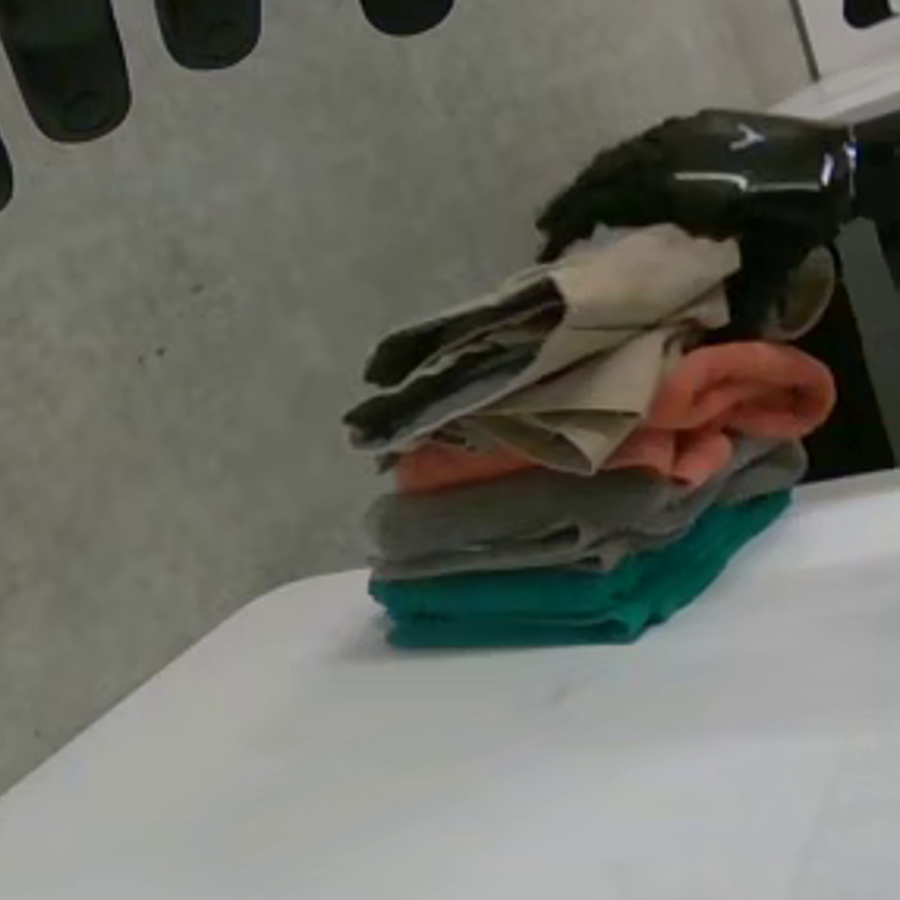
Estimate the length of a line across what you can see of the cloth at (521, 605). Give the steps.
Physical size ≈ 20.7 cm
Edges: (391, 634), (729, 561)
Size in pixels = √((729 − 391)² + (634 − 561)²) = 346 px
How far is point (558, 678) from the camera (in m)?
0.63
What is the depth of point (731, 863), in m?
0.43
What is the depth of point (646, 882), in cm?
44.1
